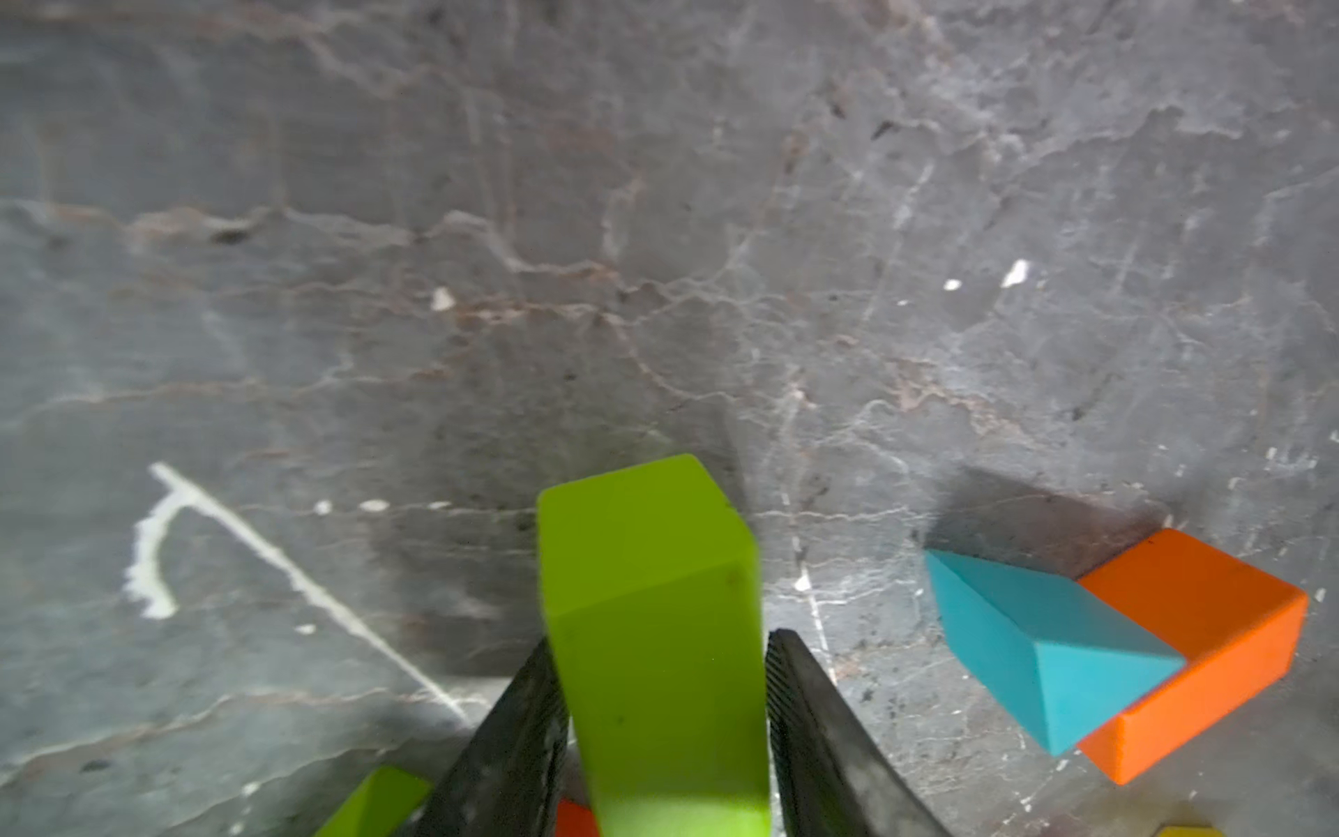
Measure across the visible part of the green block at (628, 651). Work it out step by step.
Physical span ≈ 3.1 cm
Endpoints: (553, 656), (762, 643)
Span in the image = √((762 − 553)² + (656 − 643)²) = 209 px
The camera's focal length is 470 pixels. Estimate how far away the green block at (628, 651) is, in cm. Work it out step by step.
Depth = focal length × physical span / span in the image = 470 × 3.1 / 209 = 7.0 cm
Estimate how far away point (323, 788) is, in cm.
9.0
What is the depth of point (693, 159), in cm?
7.3
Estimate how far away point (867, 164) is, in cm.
8.1
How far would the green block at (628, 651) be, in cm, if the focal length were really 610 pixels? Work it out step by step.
Depth = focal length × physical span / span in the image = 610 × 3.1 / 209 = 9.0 cm
